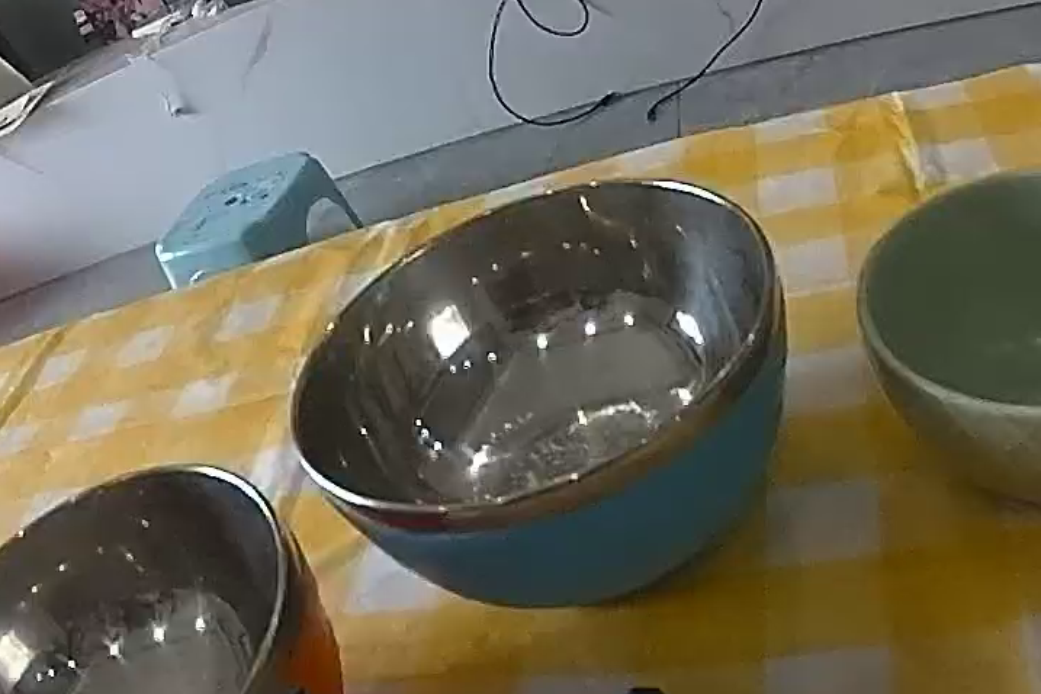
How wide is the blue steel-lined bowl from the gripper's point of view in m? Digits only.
0.124
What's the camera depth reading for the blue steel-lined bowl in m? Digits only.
0.291
